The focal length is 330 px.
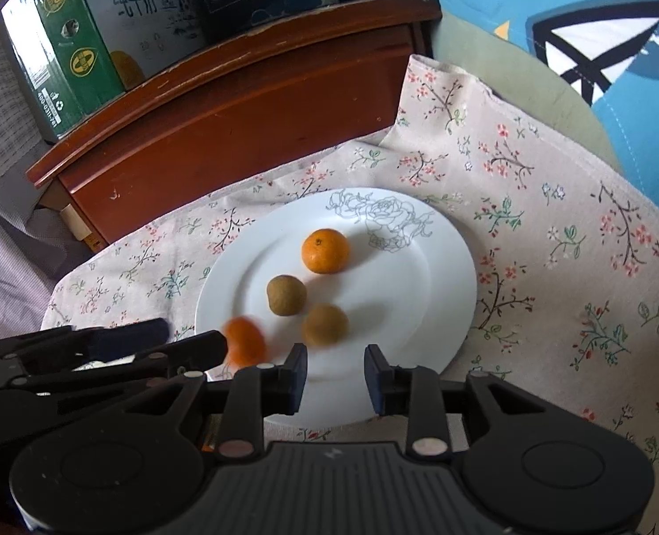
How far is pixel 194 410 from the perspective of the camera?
7.1 centimetres

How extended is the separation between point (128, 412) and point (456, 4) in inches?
13.33

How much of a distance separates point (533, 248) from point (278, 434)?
0.22 meters

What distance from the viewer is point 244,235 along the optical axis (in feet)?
0.95

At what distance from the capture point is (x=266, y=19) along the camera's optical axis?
404mm

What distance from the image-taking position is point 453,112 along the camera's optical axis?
0.906 ft

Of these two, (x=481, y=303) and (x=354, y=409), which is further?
(x=481, y=303)

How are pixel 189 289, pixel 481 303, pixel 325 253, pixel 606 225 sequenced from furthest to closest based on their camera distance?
pixel 189 289, pixel 325 253, pixel 481 303, pixel 606 225

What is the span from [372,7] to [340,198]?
19.1 centimetres

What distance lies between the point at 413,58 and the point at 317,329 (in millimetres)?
244

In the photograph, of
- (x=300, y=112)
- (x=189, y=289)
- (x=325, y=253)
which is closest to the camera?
(x=325, y=253)

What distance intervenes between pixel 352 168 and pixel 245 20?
0.35m

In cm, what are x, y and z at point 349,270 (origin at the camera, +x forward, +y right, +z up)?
(24.4, 1.5, -0.2)

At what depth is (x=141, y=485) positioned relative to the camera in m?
0.04

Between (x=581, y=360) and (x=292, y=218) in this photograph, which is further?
(x=292, y=218)

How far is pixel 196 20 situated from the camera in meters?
0.40

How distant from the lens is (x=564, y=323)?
0.549 ft

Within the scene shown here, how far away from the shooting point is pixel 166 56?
1.038ft

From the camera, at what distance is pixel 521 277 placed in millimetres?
203

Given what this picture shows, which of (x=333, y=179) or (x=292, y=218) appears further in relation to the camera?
(x=333, y=179)

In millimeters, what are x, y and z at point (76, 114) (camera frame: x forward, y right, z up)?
(240, -264, 162)

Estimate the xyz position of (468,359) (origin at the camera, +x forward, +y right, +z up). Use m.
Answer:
(0.174, 0.081, -0.053)

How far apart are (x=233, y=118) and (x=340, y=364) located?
0.26 metres
